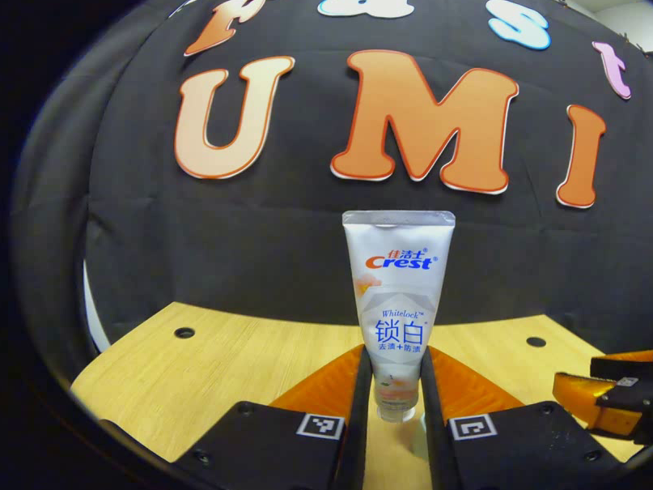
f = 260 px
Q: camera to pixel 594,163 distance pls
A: 37.9 cm.
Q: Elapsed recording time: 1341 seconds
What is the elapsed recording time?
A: 1341 seconds
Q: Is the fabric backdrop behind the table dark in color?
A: Yes, it is dark.
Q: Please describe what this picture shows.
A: A gripper with orange and black fingers holds a white Crest tube above a light wooden surface, with large colorful letters on a dark backdrop behind it.
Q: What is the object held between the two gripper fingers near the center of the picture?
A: It is a white tube of Crest toothpaste.
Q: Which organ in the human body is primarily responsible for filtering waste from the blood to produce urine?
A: The kidneys filter waste from the blood to produce urine.
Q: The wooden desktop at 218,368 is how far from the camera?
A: 47.4 cm.
